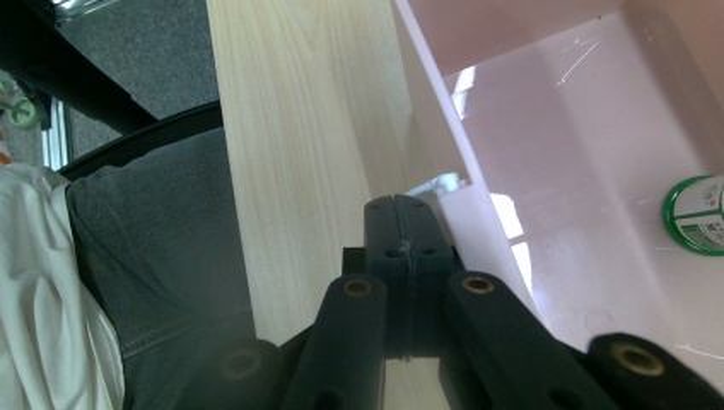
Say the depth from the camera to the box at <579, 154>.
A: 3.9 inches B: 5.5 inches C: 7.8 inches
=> C: 7.8 inches
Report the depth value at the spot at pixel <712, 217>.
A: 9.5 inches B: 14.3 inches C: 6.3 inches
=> C: 6.3 inches
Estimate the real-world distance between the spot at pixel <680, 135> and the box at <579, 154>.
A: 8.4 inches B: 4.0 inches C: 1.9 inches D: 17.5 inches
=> C: 1.9 inches
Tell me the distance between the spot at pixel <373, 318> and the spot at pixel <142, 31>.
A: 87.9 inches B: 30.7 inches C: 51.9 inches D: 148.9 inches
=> C: 51.9 inches
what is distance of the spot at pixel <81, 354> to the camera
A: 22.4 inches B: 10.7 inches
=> B: 10.7 inches
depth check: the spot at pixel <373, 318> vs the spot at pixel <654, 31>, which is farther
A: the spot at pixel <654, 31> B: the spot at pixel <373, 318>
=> A: the spot at pixel <654, 31>
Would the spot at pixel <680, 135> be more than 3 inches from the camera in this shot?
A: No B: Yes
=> B: Yes
